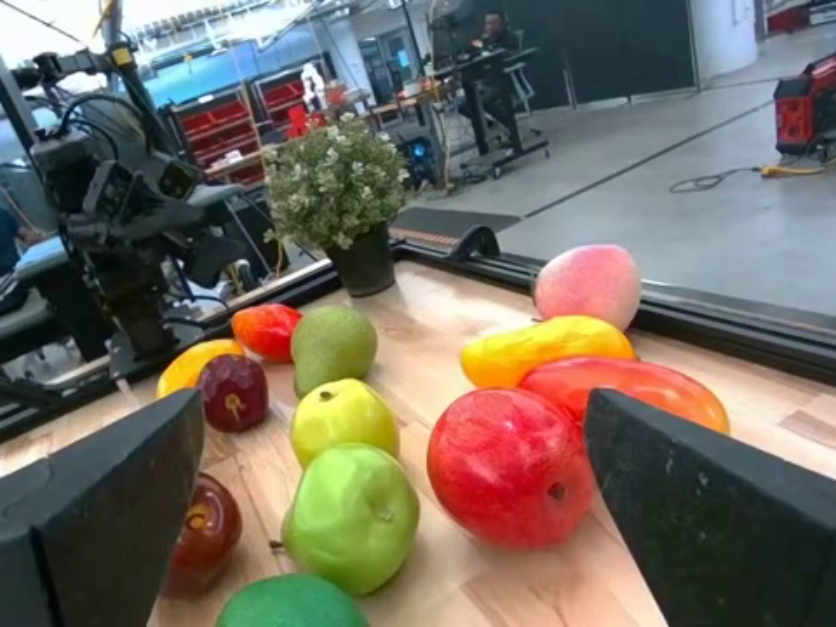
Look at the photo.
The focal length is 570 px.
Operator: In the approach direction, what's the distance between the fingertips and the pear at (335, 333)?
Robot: 0.365 m
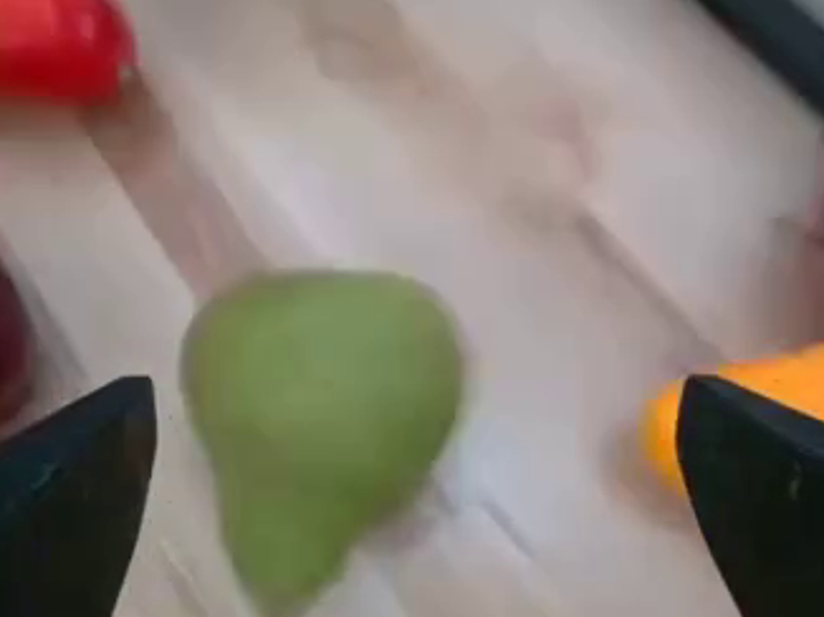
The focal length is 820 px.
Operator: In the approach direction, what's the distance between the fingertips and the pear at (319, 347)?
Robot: 0.090 m
